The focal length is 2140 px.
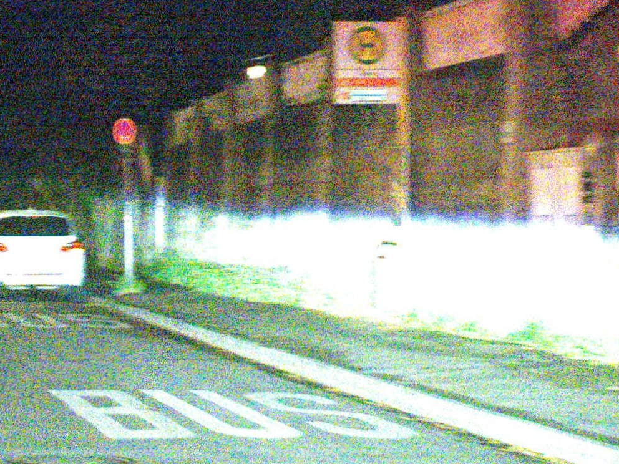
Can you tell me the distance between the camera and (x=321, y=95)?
30.3m

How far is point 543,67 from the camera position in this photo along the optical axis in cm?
2054

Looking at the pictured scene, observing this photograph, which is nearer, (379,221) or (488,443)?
(488,443)

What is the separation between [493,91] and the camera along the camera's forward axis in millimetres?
21972

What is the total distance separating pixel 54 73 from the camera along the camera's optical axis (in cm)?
5484

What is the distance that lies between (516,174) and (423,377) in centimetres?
430

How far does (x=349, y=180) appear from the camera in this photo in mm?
27932

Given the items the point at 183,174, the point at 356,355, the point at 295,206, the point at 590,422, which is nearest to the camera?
the point at 590,422

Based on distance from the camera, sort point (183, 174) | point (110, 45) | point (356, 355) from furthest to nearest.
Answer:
point (110, 45)
point (183, 174)
point (356, 355)

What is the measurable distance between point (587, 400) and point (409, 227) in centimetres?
1002

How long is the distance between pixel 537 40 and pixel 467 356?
354 centimetres

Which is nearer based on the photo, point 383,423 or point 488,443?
point 488,443

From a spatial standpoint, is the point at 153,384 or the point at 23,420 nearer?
the point at 23,420

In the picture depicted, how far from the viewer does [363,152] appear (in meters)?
27.2

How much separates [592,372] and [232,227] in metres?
20.4

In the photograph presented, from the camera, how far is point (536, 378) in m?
16.9

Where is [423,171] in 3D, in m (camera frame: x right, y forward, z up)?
(1.25, 23.40, 0.66)

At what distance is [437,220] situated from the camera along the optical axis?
23860 mm

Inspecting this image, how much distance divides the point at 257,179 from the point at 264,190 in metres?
0.59

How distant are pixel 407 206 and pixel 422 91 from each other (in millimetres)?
1897

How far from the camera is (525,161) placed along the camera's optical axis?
20968mm

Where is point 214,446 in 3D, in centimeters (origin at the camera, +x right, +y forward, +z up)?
(-59, 1339, -133)

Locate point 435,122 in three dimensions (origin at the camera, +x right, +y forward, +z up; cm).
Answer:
(141, 2397, 122)
